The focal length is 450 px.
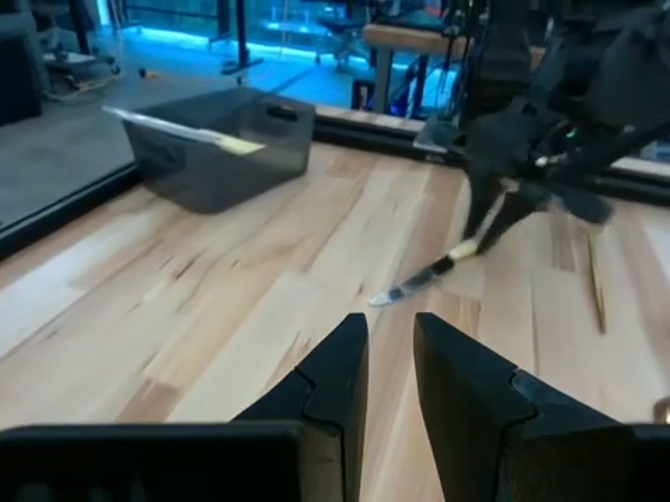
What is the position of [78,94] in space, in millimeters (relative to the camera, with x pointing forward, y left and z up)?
(3519, 1967, 1206)

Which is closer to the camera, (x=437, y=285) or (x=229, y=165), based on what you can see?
(x=437, y=285)

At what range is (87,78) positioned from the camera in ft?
12.103

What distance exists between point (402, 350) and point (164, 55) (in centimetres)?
487.6

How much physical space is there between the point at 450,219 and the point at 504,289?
129 mm

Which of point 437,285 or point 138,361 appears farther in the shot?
point 437,285

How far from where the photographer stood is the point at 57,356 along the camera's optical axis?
31.3cm

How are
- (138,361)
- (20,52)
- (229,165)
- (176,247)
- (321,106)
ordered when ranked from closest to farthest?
1. (138,361)
2. (176,247)
3. (229,165)
4. (321,106)
5. (20,52)

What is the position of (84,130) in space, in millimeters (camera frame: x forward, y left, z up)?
(2950, 1613, 777)

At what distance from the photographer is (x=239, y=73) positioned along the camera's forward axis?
13.276ft

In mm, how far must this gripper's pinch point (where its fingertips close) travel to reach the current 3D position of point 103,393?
252

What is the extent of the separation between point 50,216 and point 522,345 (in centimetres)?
44.0

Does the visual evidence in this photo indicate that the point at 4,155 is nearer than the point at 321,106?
No

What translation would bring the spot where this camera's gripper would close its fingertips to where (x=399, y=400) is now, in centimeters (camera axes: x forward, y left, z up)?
(18.7, -2.9, -7.9)

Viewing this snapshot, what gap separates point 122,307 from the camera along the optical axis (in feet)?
1.172

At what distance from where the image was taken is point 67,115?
3.182 meters

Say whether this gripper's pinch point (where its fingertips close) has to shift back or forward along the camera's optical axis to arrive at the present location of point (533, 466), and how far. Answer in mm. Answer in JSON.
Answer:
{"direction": "back", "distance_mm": 58}

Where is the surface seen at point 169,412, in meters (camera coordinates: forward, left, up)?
(0.280, 0.102, -0.099)

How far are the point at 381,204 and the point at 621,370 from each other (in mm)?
296

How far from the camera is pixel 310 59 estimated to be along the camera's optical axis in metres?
4.573

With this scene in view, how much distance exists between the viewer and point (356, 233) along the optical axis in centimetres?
47.2

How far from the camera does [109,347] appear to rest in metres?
0.322

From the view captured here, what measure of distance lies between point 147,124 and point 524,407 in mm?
507

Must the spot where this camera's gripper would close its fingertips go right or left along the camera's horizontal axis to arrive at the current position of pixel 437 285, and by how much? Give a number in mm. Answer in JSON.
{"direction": "right", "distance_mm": 79}

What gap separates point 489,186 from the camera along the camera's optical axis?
0.432 m

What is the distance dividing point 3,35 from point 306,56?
2.556 meters

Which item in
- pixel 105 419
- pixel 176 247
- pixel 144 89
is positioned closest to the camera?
pixel 105 419
